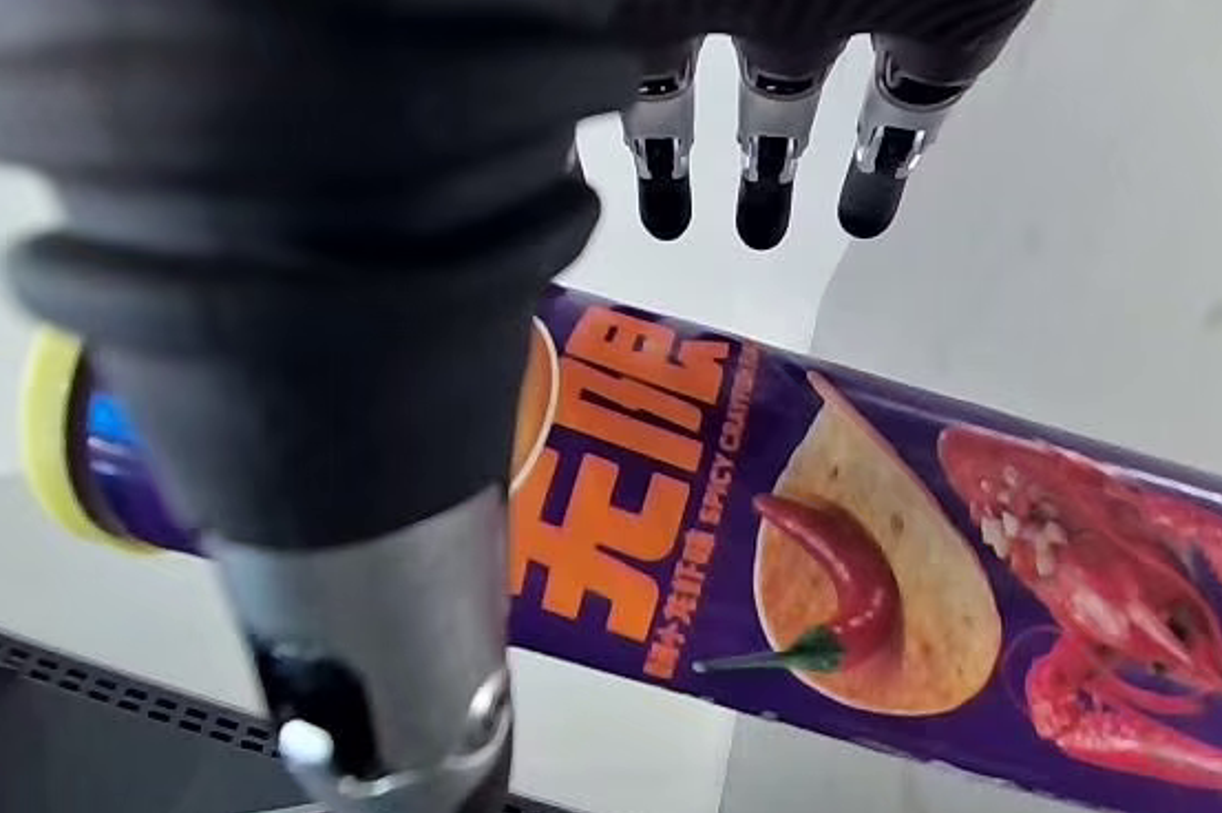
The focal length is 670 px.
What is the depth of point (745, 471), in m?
0.094
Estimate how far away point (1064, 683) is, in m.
0.092
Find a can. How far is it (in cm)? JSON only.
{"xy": [843, 553], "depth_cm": 9.3}
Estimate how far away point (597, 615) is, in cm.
9.2
